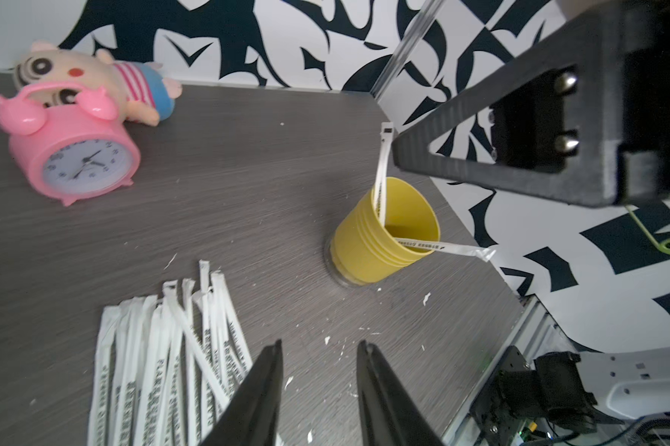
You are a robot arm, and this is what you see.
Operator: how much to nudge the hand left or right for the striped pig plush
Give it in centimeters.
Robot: Roughly 24.7 centimetres left for the striped pig plush.
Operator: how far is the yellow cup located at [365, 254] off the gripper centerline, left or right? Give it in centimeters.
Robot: Just about 6.9 centimetres right.
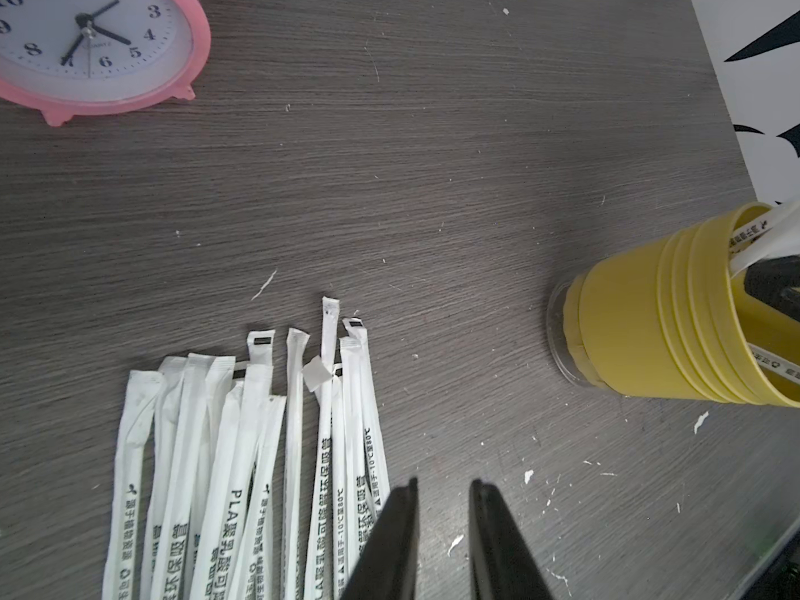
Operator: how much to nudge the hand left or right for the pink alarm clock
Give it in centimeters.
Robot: Roughly 17.5 centimetres left for the pink alarm clock.
